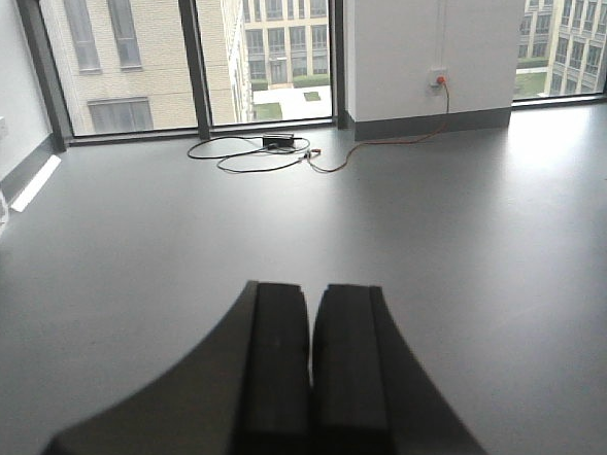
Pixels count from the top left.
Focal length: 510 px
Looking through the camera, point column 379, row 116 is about 9 ft away.
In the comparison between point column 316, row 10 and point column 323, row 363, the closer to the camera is point column 323, row 363.
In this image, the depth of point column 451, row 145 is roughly 9 ft.
